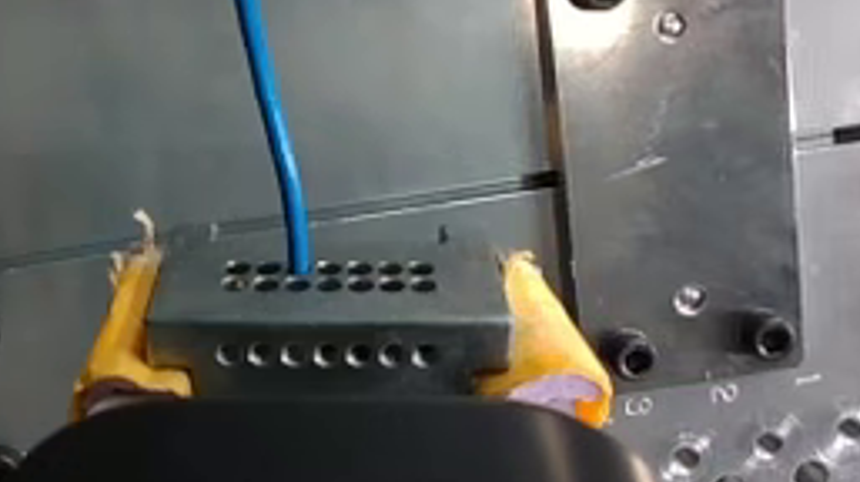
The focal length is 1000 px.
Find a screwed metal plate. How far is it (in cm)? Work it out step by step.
Location: (670, 61)
Opposite edges: (565, 164), (788, 142)
Size in the image = sqrt((788 - 565)**2 + (164 - 142)**2) = 224 px
Actual size ~ 4.8 cm
Depth = focal length * actual size / size in the image = 1000 * 4.8 / 224 = 21.4 cm
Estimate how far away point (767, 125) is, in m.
0.21
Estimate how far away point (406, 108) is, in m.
0.21
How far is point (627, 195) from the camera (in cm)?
21.6
